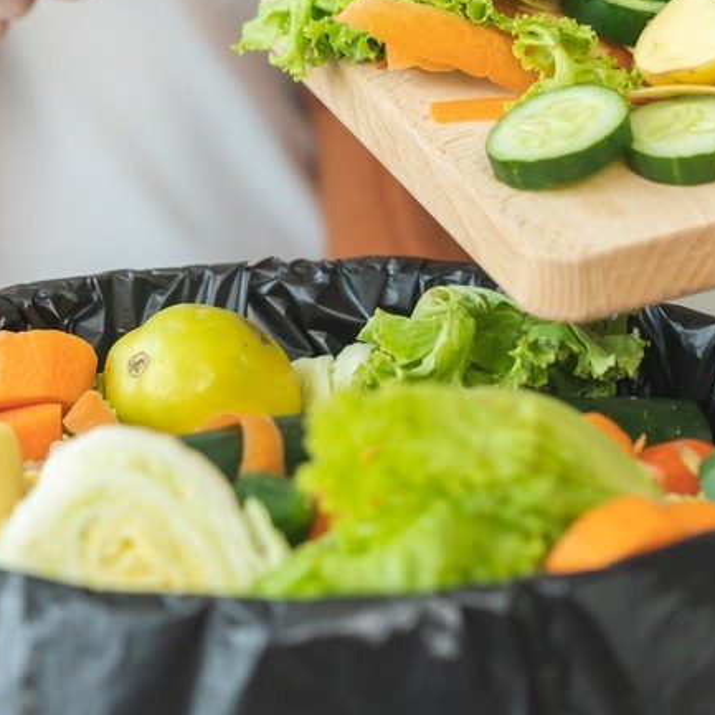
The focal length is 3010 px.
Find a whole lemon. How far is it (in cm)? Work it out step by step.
Pixel: (195, 370)
Opposite edges: (103, 372), (293, 369)
Size in the image = √((293 - 103)² + (372 - 369)²) = 190 px
Actual size ≈ 5.7 cm
Distance = focal length × actual size / size in the image = 3010 × 5.7 / 190 = 90.3 cm
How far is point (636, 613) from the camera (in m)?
0.748
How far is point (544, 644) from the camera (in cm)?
74.2
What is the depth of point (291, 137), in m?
1.452
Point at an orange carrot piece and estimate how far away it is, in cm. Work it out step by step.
Pixel: (440, 40)
Opposite edges: (345, 5), (534, 75)
Size in the image = √((534 - 345)² + (75 - 5)²) = 202 px
Actual size ≈ 6.4 cm
Distance = focal length × actual size / size in the image = 3010 × 6.4 / 202 = 95.4 cm
